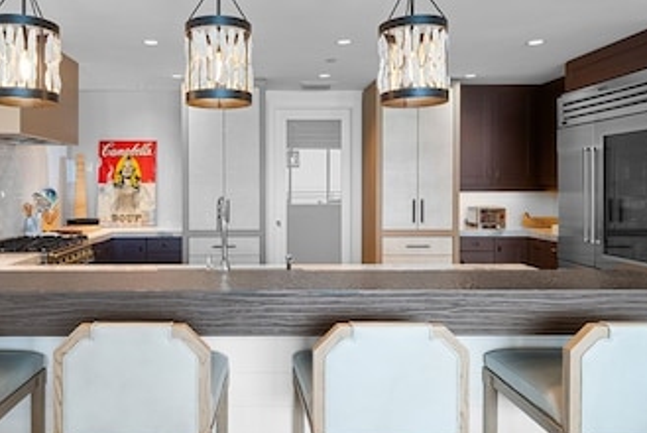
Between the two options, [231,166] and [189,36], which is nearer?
[189,36]

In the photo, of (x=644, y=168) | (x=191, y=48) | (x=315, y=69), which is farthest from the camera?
(x=315, y=69)

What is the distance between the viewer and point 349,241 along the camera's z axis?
6.17 metres

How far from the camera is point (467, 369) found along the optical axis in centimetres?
171

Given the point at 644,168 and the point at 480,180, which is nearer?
the point at 644,168

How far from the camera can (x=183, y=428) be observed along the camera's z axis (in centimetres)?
163

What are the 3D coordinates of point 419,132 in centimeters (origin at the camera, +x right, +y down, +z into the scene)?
(87, -78, 552)

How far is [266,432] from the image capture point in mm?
2261

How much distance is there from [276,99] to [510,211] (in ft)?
8.77

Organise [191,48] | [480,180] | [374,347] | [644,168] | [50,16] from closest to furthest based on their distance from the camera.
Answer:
[374,347] < [191,48] < [50,16] < [644,168] < [480,180]

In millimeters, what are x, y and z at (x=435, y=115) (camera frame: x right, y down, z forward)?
(1016, -950, 5546)

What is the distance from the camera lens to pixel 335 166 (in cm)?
607

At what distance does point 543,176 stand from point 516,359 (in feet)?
14.0

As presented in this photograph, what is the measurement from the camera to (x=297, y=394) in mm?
2107

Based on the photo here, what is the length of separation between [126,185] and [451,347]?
5001 millimetres

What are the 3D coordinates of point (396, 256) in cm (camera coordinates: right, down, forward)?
(65, 36, 556)

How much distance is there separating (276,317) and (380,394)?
0.44 meters

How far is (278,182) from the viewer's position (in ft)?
19.5

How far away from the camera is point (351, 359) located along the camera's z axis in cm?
167

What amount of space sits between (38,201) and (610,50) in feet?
15.7

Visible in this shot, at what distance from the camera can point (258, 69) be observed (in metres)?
4.89

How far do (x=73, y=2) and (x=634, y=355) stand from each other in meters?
2.99
